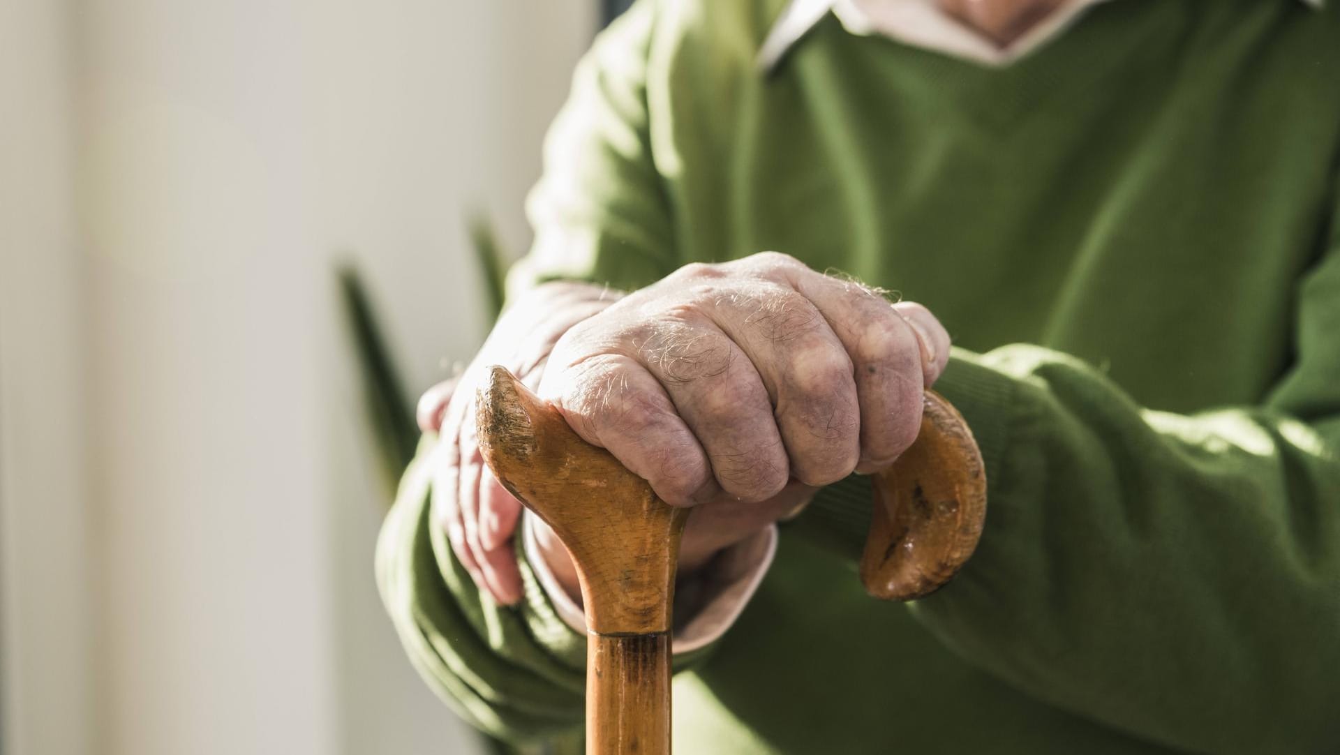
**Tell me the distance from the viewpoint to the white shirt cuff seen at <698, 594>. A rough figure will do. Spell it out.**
Five hundred fourteen millimetres.

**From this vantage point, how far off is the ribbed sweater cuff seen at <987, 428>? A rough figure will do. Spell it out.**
Four hundred eighty millimetres.

